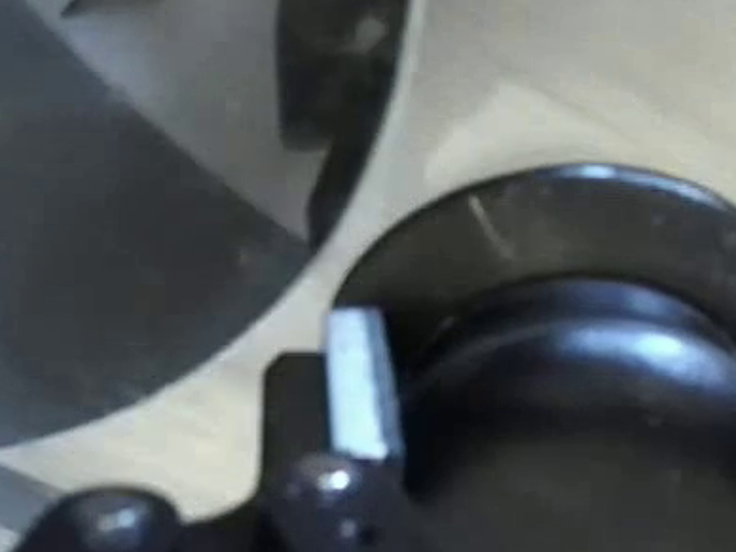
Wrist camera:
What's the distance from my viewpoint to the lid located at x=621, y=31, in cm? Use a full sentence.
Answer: Along the camera's viewing axis, the lid located at x=621, y=31 is 34.4 cm out.
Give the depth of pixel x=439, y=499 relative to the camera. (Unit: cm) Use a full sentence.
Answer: From the viewpoint of this photo, pixel x=439, y=499 is 15.4 cm away.
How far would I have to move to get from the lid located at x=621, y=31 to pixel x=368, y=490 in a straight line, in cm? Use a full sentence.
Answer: The Euclidean distance from the lid located at x=621, y=31 to pixel x=368, y=490 measures 24.1 cm.
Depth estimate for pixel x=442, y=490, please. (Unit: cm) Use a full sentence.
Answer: The distance from the camera to pixel x=442, y=490 is 15.3 cm.
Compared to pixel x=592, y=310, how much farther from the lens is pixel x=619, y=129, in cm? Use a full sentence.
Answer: Relative to the camera, pixel x=619, y=129 is deeper than pixel x=592, y=310 by 20.7 cm.
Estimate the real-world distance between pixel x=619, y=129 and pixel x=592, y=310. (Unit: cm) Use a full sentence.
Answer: Between pixel x=619, y=129 and pixel x=592, y=310, the distance is 21.5 cm.
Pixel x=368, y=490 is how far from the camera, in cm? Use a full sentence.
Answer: From the lens, pixel x=368, y=490 is about 12.5 cm away.
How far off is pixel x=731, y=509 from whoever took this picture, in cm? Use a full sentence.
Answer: From where the picture was taken, pixel x=731, y=509 is about 15.5 cm away.
